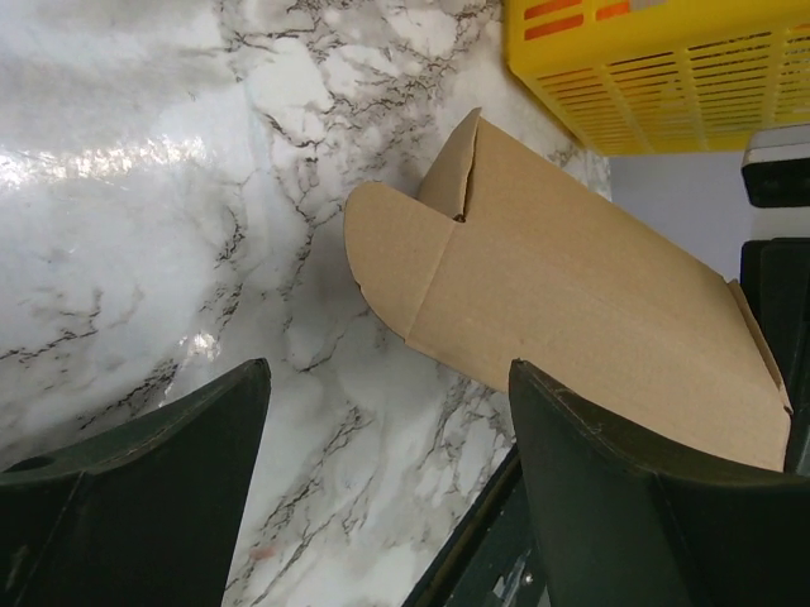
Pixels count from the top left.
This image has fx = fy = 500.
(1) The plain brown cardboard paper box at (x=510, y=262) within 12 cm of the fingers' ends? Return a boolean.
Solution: true
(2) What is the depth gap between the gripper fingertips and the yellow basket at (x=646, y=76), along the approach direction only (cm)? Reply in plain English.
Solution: Still 26.5 cm.
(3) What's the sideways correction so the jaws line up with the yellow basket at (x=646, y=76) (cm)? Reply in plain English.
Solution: Best guess: 17.3 cm to the right.
